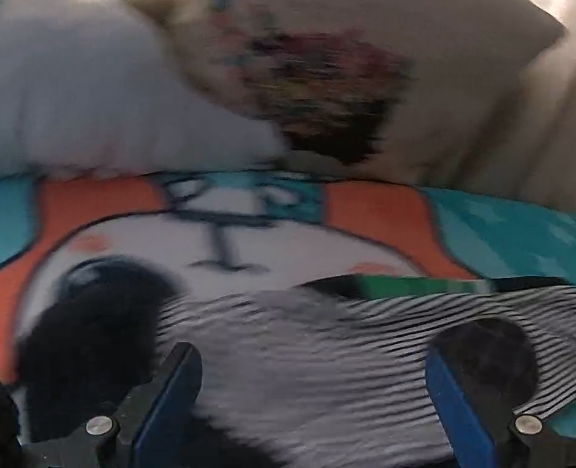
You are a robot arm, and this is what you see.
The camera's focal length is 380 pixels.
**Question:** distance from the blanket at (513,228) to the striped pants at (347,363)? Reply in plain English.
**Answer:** Roughly 345 mm in a straight line.

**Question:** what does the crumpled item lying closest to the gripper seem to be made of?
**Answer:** it seems to be made of soft fabric.

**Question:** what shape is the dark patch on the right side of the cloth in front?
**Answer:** it's a rounded, roughly oval shape.

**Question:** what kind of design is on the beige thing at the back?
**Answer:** it has a dark red flowery print.

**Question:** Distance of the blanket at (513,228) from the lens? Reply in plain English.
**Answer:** The blanket at (513,228) sits about 434 mm away.

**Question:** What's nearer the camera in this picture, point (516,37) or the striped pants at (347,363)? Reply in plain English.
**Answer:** The striped pants at (347,363), it seems.

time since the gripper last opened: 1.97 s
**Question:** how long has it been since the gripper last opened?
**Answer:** it's been 1.97 s since the gripper last opened.

